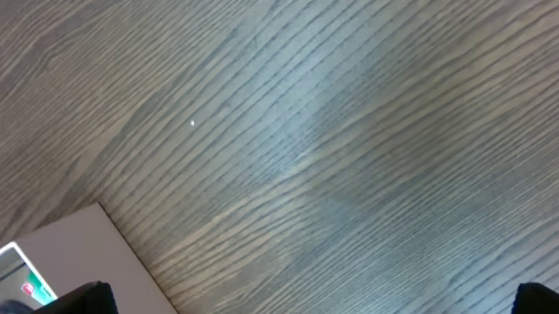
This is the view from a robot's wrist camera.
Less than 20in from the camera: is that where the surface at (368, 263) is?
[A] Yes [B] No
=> [A]
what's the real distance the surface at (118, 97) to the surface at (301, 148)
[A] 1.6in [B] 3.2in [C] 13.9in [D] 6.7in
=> [D]
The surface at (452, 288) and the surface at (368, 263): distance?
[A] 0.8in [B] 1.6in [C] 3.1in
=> [C]
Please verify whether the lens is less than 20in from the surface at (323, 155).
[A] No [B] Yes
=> [B]
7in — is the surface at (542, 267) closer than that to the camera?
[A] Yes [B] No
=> [B]
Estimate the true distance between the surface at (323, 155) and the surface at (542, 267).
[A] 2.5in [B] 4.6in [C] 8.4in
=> [C]
